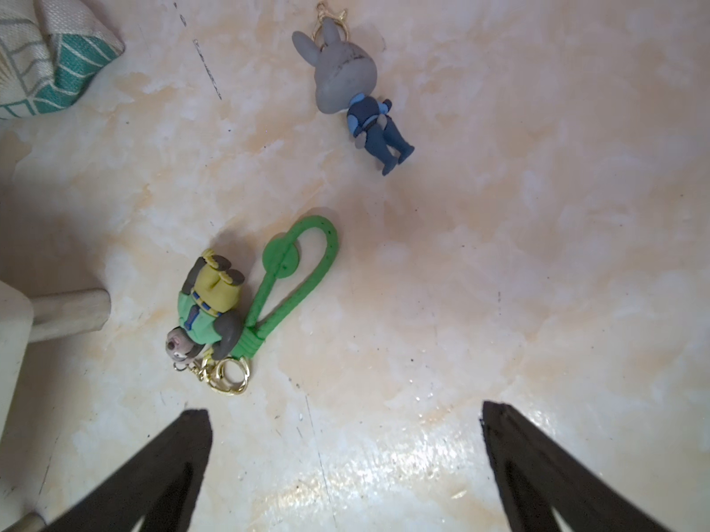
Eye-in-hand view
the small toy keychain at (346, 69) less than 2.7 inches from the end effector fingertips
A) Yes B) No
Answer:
B)
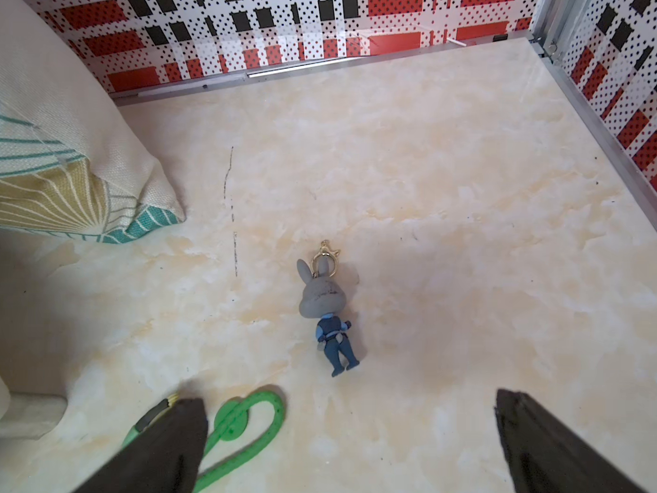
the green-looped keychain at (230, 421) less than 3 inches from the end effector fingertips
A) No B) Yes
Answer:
A)
